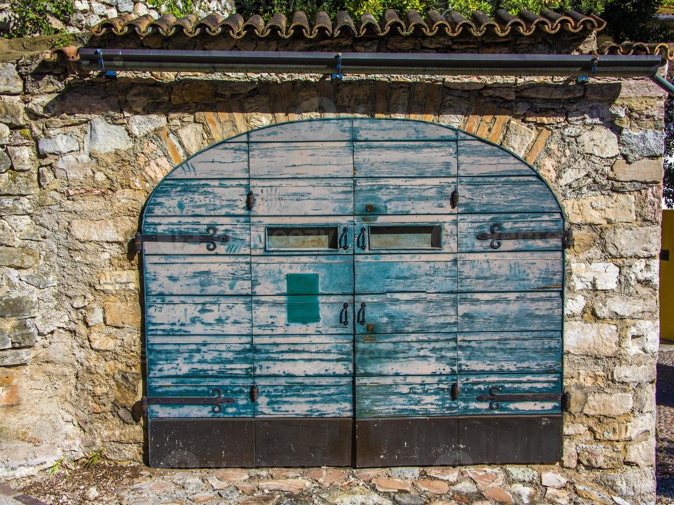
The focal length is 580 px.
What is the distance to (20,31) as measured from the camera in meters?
4.51

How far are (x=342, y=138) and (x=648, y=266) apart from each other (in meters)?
2.21

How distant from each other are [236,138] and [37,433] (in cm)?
236

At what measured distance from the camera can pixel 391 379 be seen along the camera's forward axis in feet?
12.8

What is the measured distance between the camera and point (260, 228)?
386cm

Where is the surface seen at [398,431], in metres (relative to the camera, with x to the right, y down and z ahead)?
(0.42, 1.22, 3.91)

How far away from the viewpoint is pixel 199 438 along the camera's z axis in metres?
3.95

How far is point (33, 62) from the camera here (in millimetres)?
3780

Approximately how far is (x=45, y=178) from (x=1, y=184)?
26 centimetres

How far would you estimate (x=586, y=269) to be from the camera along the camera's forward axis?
12.5 feet

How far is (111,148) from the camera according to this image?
12.6ft

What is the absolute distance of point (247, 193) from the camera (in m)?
3.85

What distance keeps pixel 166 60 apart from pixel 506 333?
9.23 ft

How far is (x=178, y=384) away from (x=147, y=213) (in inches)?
46.2

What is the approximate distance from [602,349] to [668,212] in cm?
643

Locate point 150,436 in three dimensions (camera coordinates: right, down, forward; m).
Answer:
(-1.27, 1.25, 3.95)

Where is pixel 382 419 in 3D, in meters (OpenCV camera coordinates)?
(0.31, 1.13, 3.90)

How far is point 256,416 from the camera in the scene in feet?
12.9
